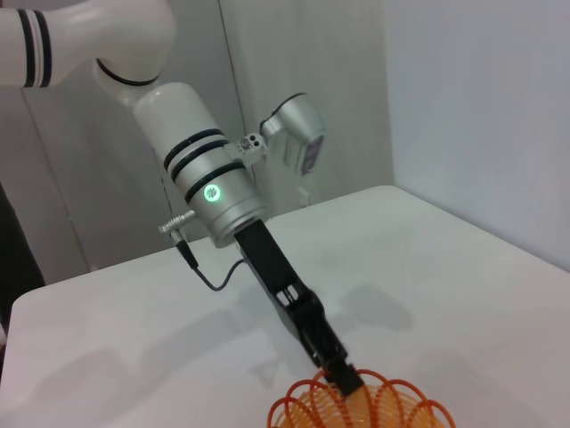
Question: The spot at pixel column 541, row 269 is further than the spot at pixel column 294, row 406 by how much, in cm? Number only.
Answer: 21.6

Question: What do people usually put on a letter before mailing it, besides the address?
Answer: A postage stamp

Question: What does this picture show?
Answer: A white and silver robot arm with a black gripper reaches down to an orange basket-like object with looped edges on a white table.

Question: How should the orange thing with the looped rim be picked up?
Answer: Grip it gently by the rim and lift it slowly, keeping it level.

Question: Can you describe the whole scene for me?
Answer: A robot arm with black bands and a glowing green light stretches over a white table with rounded corners. Its long black gripper points at an orange, looped-rim object at the bottom of the view. Behind the table are plain grey and white walls or panels.

